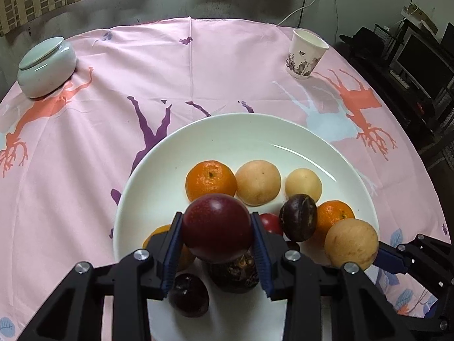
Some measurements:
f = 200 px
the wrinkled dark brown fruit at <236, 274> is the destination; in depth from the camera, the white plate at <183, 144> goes closer
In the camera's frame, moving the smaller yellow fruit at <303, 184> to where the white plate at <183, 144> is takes 0.113 m left, 0.039 m up and 0.021 m forward.
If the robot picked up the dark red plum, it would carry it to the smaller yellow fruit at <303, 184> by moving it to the right in the frame.
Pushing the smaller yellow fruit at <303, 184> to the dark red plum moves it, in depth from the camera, closer
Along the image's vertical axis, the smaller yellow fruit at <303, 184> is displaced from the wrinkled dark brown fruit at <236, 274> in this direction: up.
